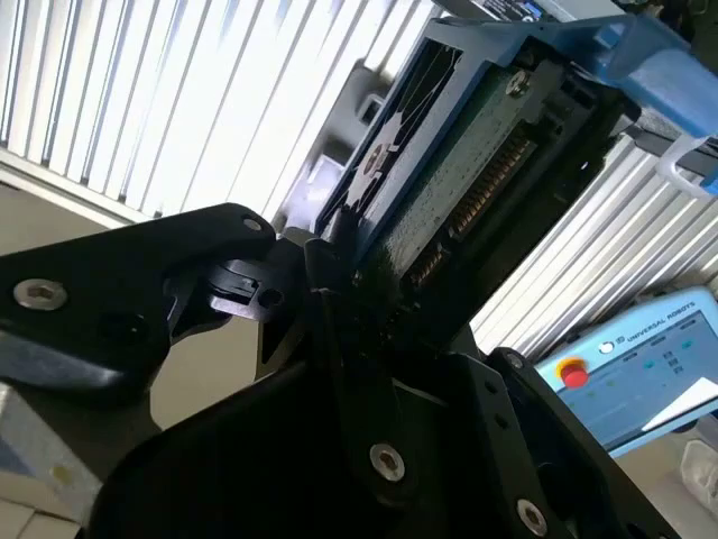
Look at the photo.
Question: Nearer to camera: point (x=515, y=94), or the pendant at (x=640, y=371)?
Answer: point (x=515, y=94)

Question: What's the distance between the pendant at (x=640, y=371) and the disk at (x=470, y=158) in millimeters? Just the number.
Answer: 575

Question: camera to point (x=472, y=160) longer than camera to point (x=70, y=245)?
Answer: yep

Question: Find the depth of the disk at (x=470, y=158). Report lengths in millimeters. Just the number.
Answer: 100

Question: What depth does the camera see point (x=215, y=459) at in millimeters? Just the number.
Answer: 63

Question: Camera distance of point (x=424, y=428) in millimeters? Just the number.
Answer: 88

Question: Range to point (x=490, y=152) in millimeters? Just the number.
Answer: 94

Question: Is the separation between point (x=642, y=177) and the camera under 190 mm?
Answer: nope

